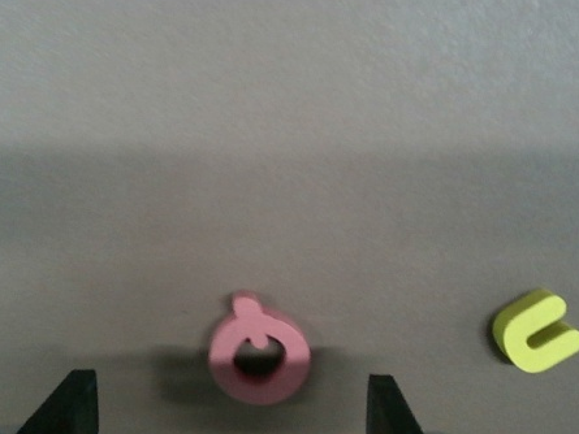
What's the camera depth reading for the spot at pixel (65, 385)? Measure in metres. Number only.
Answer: 0.136
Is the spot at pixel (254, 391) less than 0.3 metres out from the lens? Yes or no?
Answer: Yes
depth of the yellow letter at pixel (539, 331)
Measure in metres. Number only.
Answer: 0.176
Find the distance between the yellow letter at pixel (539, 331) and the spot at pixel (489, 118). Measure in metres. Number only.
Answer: 0.075
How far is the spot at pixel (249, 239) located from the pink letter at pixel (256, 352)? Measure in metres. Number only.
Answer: 0.039
